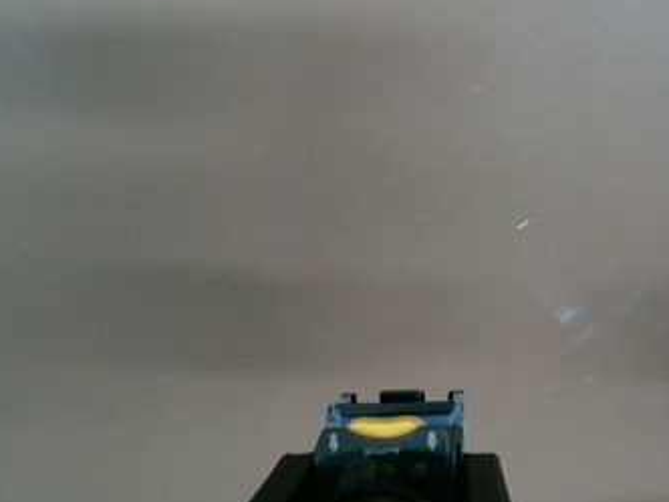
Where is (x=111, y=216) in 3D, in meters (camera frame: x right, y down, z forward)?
(-0.078, -0.013, 0.288)

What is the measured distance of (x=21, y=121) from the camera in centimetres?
28.0

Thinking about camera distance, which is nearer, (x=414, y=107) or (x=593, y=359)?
(x=414, y=107)

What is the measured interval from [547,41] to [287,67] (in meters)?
0.09

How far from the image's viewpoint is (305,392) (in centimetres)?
30.4

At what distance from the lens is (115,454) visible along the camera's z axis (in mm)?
322

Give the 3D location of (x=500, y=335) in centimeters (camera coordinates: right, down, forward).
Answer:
(6.2, 3.1, 28.7)

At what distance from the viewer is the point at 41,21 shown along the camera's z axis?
0.27 m

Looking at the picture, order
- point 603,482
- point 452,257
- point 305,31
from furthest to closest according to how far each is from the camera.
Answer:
point 603,482
point 452,257
point 305,31

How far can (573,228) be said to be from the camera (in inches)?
10.64

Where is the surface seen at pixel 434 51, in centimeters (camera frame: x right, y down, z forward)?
(3.3, -6.7, 25.5)

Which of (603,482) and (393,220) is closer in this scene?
(393,220)

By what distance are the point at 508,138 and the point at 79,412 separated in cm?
19.3

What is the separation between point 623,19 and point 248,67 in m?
0.13

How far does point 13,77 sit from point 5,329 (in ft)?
0.31

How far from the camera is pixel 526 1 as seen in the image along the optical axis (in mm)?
246

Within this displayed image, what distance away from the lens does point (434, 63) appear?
0.26 meters

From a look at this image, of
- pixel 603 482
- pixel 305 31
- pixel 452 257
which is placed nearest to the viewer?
pixel 305 31

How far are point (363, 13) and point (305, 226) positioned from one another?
0.253 feet

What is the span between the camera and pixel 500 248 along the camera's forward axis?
0.28 m

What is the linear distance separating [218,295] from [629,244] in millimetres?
150

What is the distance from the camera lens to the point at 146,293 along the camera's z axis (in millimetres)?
297

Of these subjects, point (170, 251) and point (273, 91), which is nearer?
point (273, 91)
